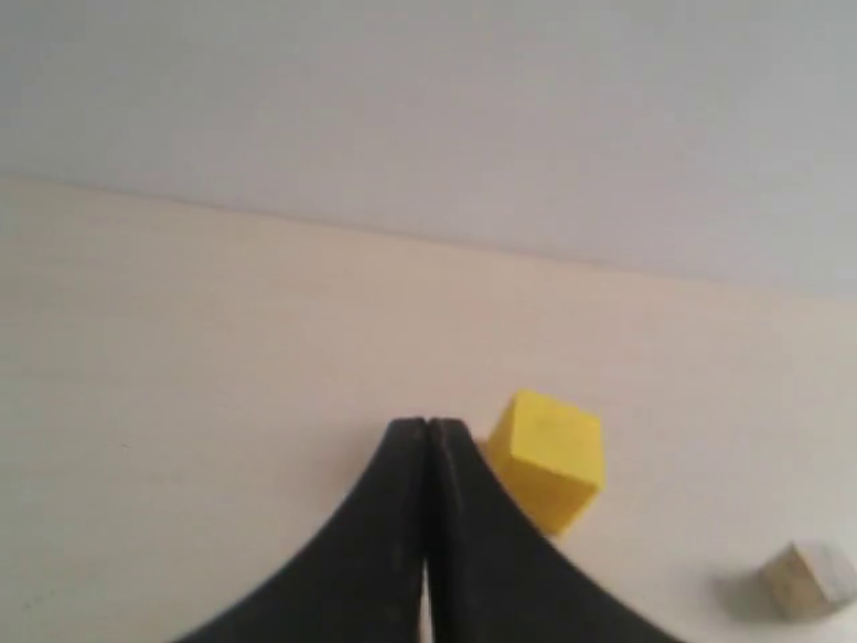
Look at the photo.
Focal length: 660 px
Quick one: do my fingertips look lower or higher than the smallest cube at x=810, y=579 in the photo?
The fingertips are higher in the photo.

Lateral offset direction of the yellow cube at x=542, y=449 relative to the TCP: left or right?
Right for the yellow cube at x=542, y=449.

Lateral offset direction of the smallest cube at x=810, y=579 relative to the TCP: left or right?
Right for the smallest cube at x=810, y=579.

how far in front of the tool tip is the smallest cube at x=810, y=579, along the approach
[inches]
Close to 9.1in.

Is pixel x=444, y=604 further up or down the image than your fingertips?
Pixel x=444, y=604 is further down in the image.

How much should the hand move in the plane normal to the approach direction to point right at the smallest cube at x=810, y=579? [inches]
It's 9.6in to the right and 9.7in down.

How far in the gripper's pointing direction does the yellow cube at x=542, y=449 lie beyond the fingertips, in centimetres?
That'd be 24.8cm.

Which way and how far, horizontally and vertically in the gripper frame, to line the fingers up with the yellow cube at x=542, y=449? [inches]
Go 2.8in to the right and 6.4in down.

